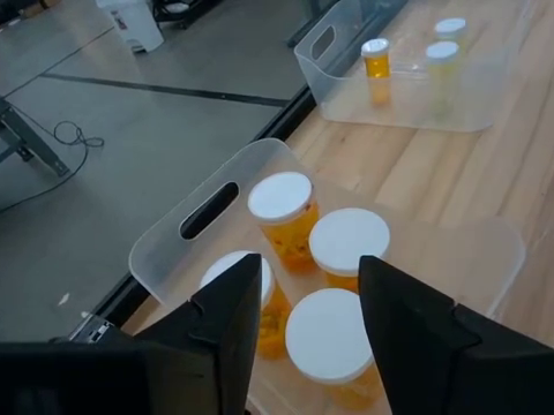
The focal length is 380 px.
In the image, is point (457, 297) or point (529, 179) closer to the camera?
point (457, 297)

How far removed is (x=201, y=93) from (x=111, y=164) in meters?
0.80

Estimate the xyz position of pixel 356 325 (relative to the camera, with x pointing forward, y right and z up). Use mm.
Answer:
(182, 39, -58)

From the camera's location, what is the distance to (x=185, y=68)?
3091 mm

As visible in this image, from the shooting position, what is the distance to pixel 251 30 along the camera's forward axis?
10.650ft

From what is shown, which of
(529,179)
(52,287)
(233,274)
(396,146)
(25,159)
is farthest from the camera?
(25,159)

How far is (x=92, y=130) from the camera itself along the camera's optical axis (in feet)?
9.12

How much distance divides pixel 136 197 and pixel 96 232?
0.880 ft

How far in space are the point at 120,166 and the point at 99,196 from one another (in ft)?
0.84

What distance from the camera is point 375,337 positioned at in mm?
91

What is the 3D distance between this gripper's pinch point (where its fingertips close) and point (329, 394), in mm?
153

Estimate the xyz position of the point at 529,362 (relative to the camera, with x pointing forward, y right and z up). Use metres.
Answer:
(0.043, 0.030, -0.018)

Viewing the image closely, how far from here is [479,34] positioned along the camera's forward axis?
44.9cm

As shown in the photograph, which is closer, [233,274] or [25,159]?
[233,274]

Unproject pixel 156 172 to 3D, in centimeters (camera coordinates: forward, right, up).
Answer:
(213.3, -68.6, 20.0)

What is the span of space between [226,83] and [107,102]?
1118 mm

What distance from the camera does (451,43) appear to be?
0.33 metres

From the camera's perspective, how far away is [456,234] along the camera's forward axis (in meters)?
0.28

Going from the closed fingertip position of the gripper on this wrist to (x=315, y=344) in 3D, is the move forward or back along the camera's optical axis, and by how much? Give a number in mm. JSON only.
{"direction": "forward", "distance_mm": 72}

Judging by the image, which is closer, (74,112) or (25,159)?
(25,159)

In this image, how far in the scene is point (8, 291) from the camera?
1.75 metres

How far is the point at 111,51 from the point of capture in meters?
4.00

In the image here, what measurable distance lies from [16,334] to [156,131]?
142.0cm

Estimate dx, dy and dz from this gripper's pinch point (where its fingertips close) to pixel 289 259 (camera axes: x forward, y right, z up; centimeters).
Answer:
(17.6, -0.3, -2.0)

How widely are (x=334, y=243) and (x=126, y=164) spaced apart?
2306mm

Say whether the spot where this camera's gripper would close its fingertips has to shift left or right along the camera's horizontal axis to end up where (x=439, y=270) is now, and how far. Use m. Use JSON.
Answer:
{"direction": "right", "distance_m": 0.104}

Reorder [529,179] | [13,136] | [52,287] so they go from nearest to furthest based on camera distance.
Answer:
[529,179]
[52,287]
[13,136]
